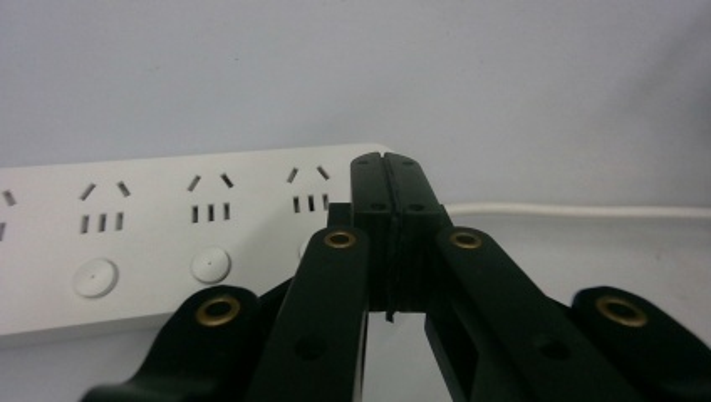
I want to know how far the spot at pixel x=611, y=319 is from the camera. (in centimeters)
Answer: 6.0
I want to know how far the spot at pixel x=252, y=302 is from the camera. (in centimeters)
Answer: 6.3
I want to know how far the spot at pixel x=451, y=208 is from the camera. (in centimeters)
Answer: 19.1
I want to know how far the spot at pixel x=465, y=67 is from the camera. (in centimeters)
Answer: 24.2
